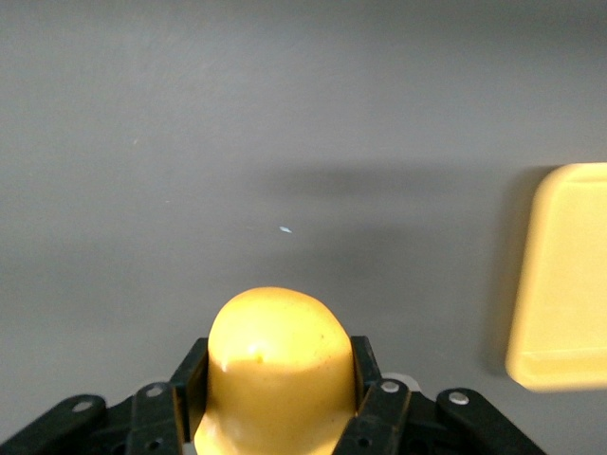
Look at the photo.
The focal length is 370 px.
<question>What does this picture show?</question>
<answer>A black gripper has a smooth, rounded yellow object between its jaws above a plain grey surface, with part of a yellow tray-like item at the right edge.</answer>
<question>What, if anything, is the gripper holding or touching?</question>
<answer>It appears to be holding a smooth, rounded yellow object.</answer>
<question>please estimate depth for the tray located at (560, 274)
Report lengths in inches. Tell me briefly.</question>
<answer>Maybe 16.0 inches.</answer>
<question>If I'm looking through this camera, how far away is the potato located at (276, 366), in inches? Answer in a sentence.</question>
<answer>That's 5.1 inches.</answer>
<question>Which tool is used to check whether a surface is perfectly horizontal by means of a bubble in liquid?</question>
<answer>A spirit level is used for that.</answer>
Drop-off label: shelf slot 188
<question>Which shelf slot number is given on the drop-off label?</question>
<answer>Slot 188</answer>
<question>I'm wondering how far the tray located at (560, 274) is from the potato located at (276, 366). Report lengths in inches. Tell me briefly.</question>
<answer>15.9 inches</answer>
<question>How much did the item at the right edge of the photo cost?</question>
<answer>I can't tell its price from the photo.</answer>
